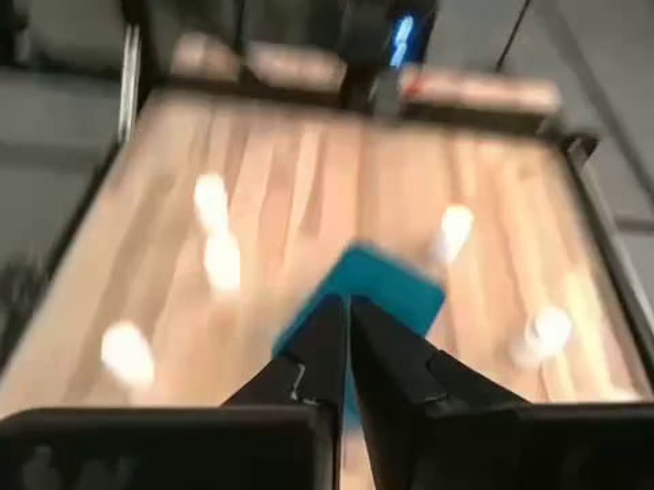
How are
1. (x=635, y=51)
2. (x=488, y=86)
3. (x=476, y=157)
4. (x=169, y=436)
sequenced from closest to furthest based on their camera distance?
(x=169, y=436) → (x=476, y=157) → (x=488, y=86) → (x=635, y=51)

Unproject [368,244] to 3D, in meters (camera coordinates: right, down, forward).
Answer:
(0.056, -0.001, 0.607)

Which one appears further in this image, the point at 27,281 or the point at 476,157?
the point at 476,157

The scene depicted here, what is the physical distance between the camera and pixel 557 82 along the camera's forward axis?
103.36 inches

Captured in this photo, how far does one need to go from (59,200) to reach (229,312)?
1.444 m

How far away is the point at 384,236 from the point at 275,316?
0.194 metres

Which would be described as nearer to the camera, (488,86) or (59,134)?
(488,86)

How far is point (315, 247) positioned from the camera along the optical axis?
0.591 m

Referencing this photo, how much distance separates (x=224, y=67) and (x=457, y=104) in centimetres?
42.0

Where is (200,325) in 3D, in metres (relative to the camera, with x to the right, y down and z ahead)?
(-0.144, 0.093, 0.504)

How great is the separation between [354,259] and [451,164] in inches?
11.49

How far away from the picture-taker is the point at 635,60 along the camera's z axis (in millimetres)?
2896

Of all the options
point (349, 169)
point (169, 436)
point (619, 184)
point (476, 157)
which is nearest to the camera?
point (169, 436)

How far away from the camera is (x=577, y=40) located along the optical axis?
2.976 meters

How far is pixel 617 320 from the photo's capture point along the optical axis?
0.582 m

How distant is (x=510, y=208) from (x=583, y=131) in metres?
0.248

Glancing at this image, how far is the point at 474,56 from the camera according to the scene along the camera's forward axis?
2.683 meters

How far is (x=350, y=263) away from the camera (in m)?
0.543

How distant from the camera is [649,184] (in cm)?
216.4

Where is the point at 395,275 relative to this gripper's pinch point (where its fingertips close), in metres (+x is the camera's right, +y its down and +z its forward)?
(0.073, 0.018, 0.416)

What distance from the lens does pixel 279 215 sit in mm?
616

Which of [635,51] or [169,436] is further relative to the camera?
[635,51]

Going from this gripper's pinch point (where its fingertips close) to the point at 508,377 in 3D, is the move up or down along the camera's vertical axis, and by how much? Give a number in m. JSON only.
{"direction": "down", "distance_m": 0.134}

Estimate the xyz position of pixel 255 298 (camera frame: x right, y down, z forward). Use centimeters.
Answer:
(-8.6, 6.5, 53.3)

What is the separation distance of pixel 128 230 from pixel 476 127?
23.57 inches

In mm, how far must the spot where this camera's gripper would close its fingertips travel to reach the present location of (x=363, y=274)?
443

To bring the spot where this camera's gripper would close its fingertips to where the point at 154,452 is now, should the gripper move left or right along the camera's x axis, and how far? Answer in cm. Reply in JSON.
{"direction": "left", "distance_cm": 2.1}
